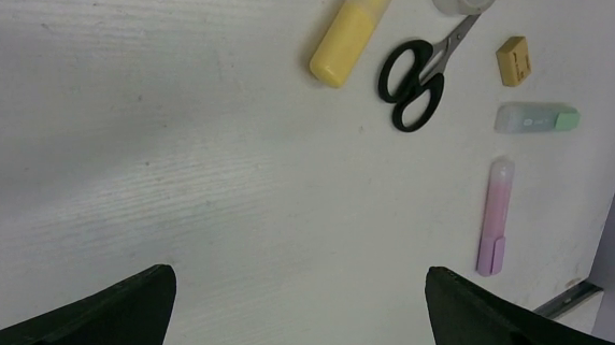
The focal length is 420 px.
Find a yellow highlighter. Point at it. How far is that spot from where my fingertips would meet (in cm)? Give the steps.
Where the fingertips would meet: pixel (299, 274), depth ≈ 14.9 cm
Yellow highlighter: pixel (349, 33), depth ≈ 22.5 cm
Ahead = object depth − fingertip depth = 22.5 − 14.9 = 7.6 cm
Right of the fingertips ≈ 2.4 cm
Down from the fingertips ≈ -12.1 cm
Straight-line distance = √(ahead² + right² + down²) = √(7.6² + 2.4² + (-12.1)²) = 14.5 cm
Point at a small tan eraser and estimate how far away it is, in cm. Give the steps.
Position in the image: (512, 55)
Edge pixels: (509, 38), (518, 84)
Apparent size = √((518 − 509)² + (84 − 38)²) = 47 px
Physical size ≈ 3.5 cm
Depth = focal length × physical size / apparent size = 420 × 3.5 / 47 = 31.3 cm
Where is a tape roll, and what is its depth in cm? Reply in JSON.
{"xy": [449, 1], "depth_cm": 26.5}
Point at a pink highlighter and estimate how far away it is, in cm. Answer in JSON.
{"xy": [490, 259], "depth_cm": 40.6}
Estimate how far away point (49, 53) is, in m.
0.168
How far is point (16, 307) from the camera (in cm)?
19.5
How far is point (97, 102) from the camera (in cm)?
18.4
